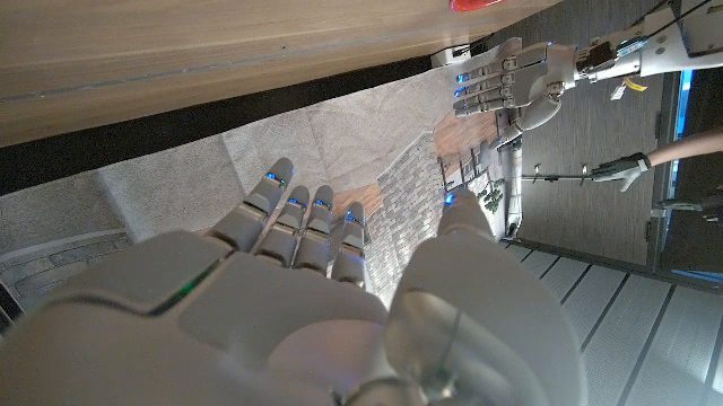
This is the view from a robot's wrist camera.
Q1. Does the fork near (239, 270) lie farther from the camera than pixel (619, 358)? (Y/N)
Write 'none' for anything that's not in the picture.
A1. none

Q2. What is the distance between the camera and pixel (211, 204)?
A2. It's 58.5 cm away.

